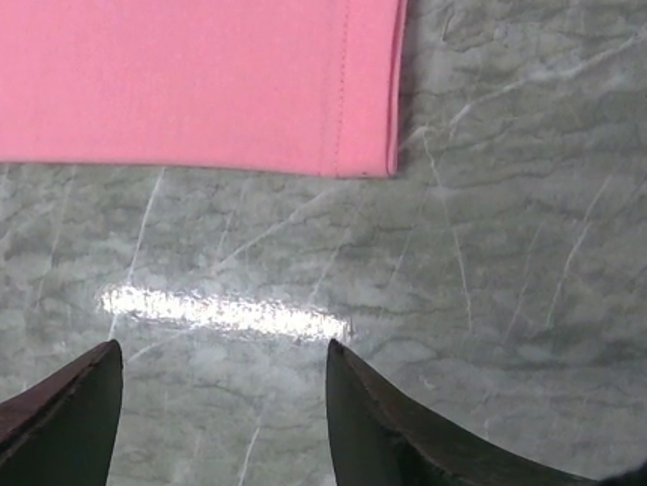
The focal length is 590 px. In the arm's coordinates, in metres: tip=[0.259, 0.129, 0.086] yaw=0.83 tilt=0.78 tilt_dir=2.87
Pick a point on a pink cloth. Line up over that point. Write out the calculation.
Pink cloth: pixel (164, 45)
Going straight down, the gripper lands at: (316, 296)
Gap right in the picture ≈ -0.059 m
Gap up in the picture ≈ 0.091 m
Picture right, in the arm's axes = (cos(yaw), sin(yaw)) = (cos(0.83), sin(0.83)) = (0.675, 0.738)
Picture up, in the arm's axes = (-sin(yaw), cos(yaw)) = (-0.738, 0.675)
Move = gap right * picture right + gap up * picture up = -0.059 * (0.675, 0.738) + 0.091 * (-0.738, 0.675) = (-0.107, 0.018) m
Target = tip + move = (0.259, 0.129) + (-0.107, 0.018) = (0.152, 0.147) m
Length of the move = sqrt((-0.107)^2 + 0.018^2) = 0.109 m
Lined up before the move (within 0.02 m)? 0.109 >= 0.02, so no
